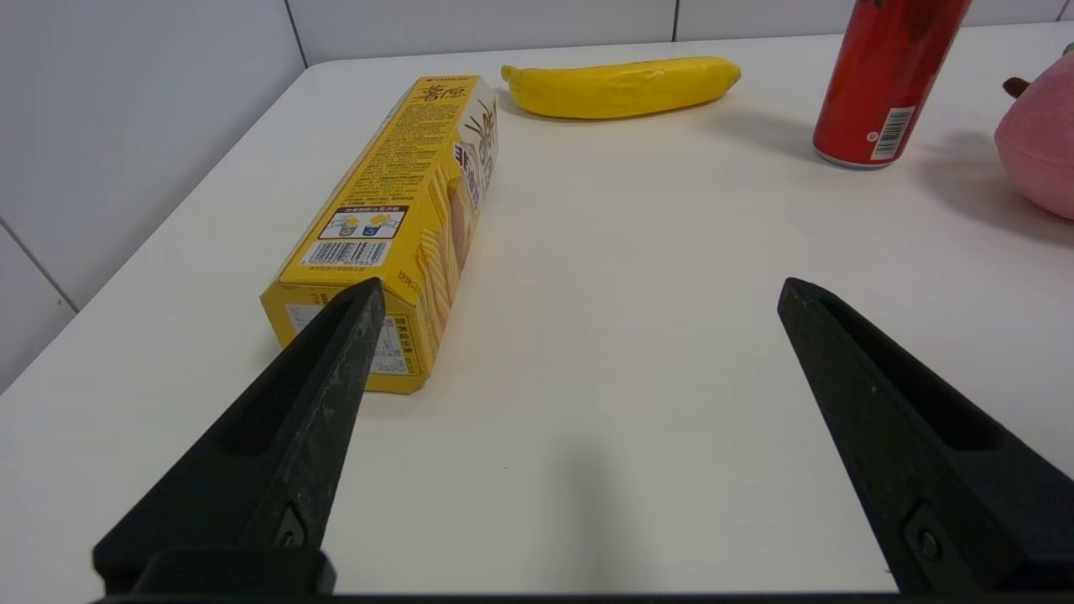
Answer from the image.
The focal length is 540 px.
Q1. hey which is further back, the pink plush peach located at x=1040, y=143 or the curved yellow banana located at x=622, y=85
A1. The curved yellow banana

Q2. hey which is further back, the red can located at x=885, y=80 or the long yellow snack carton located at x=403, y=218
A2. The red can

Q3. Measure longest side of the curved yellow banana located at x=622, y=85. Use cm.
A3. 18.2 centimeters

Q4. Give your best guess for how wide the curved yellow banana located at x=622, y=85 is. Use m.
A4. 0.040 meters

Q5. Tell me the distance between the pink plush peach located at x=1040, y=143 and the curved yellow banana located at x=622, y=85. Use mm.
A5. 252 millimeters

